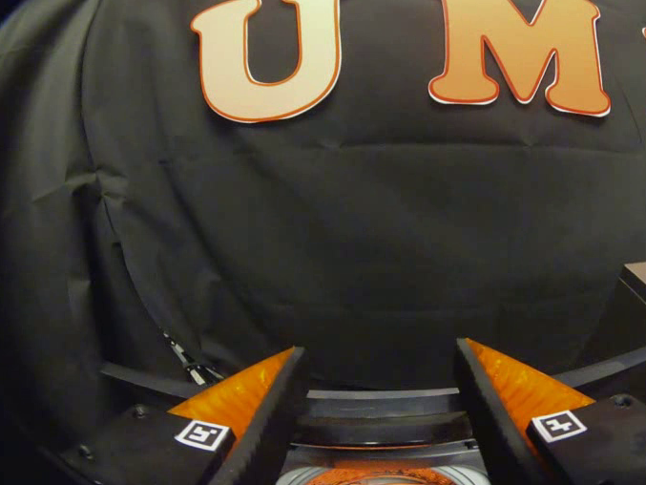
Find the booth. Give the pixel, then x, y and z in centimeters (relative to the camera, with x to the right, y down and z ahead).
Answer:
(370, 239), at (9.0, -0.7, 58.1)

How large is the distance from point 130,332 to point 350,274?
0.607m

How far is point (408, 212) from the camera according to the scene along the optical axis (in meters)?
0.540

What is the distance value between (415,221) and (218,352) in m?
0.705

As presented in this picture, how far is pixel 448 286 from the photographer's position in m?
0.597

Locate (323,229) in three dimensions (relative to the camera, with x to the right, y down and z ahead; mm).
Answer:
(1, -28, 593)

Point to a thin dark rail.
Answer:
(141, 380)

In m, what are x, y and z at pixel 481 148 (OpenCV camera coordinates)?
(0.269, -0.186, 0.456)

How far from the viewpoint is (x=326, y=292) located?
2.176 feet

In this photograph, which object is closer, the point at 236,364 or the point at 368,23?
the point at 368,23

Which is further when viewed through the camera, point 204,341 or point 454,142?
point 204,341

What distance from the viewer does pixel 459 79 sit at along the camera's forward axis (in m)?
0.404

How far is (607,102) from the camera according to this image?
0.332 m

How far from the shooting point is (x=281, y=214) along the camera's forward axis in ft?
1.957

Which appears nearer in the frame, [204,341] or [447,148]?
[447,148]

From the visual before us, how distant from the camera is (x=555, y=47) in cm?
31.5

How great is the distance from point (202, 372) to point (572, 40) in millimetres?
1371

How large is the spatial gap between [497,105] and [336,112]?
28.2 centimetres

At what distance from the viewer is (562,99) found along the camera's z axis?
0.366 meters
